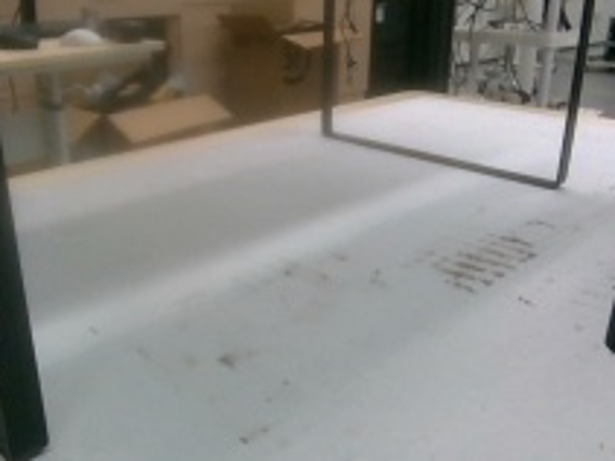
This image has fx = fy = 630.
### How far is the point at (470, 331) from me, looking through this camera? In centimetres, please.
26.3 centimetres.

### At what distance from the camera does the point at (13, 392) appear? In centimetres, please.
17.3 centimetres.

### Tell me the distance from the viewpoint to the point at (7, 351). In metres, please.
0.168 metres.

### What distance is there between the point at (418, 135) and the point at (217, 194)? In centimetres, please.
21.8 centimetres.

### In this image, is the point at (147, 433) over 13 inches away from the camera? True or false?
False.

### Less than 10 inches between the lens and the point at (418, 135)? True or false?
False.

